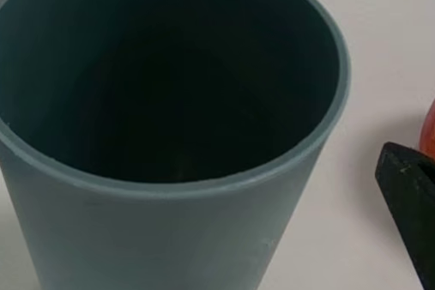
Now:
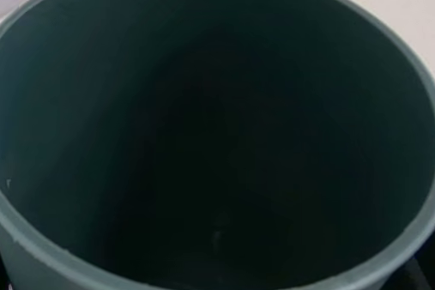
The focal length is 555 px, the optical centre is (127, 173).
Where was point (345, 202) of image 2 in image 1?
on the gripper
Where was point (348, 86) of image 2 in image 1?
on the gripper
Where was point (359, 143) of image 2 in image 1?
on the gripper
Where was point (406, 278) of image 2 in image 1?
on the gripper
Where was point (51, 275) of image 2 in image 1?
on the gripper
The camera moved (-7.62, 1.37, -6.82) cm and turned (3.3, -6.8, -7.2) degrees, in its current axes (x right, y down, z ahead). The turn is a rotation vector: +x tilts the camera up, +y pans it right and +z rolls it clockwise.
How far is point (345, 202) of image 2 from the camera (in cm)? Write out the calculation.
Match in image 1: it moves with the camera, so can't triangulate
Depth by eye ≈ 10.6 cm
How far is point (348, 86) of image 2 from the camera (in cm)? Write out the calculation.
Match in image 1: it moves with the camera, so can't triangulate
Depth by eye ≈ 10.0 cm
